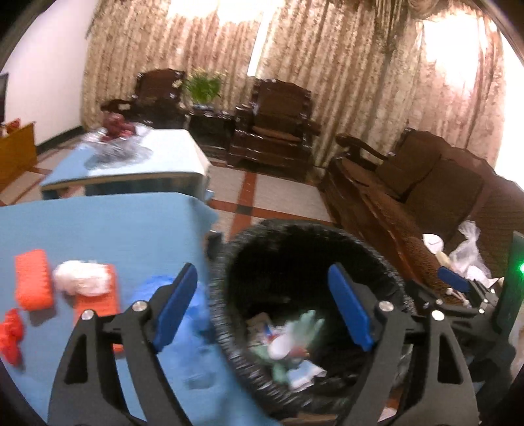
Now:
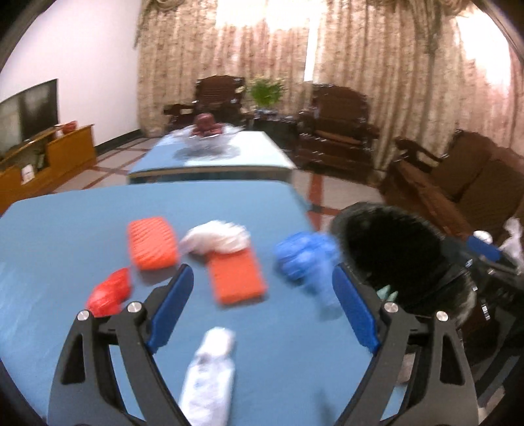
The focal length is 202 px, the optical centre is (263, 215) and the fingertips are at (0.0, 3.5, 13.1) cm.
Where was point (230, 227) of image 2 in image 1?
[90, 265]
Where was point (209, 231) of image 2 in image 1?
[69, 273]
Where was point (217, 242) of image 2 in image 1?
[77, 285]
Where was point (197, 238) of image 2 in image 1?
[60, 281]
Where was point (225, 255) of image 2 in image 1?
[90, 298]
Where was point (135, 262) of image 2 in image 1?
[19, 303]
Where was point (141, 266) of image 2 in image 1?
[24, 306]
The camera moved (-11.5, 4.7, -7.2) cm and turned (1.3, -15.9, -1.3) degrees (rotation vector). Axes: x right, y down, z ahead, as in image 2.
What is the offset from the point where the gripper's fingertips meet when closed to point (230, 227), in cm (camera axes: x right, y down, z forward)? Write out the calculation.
In image 1: (90, 265)
Lens distortion: too large to triangulate
Estimated depth ≈ 31.0 cm
Right of the camera = (x − centre x) × depth ÷ focal length = (230 − 263) × 31.0 ÷ 202 = -5.1 cm
Down from the camera = (y − centre y) × depth ÷ focal length = (227 − 215) × 31.0 ÷ 202 = 1.8 cm
Offset = (right, down, depth) − fingertips = (-5.1, 1.8, 31.0) − (0.0, 3.5, 13.1) = (-5.1, -1.7, 17.9) cm
Would the fingertips close on that exact spot? no
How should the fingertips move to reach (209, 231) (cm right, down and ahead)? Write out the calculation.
In image 1: (69, 273)
Lens distortion: too large to triangulate
Estimated depth ≈ 28.3 cm
Right of the camera = (x − centre x) × depth ÷ focal length = (209 − 263) × 28.3 ÷ 202 = -7.6 cm
Down from the camera = (y − centre y) × depth ÷ focal length = (231 − 215) × 28.3 ÷ 202 = 2.2 cm
Offset = (right, down, depth) − fingertips = (-7.6, 2.2, 28.3) − (0.0, 3.5, 13.1) = (-7.6, -1.3, 15.2) cm
Would the fingertips close on that exact spot? no
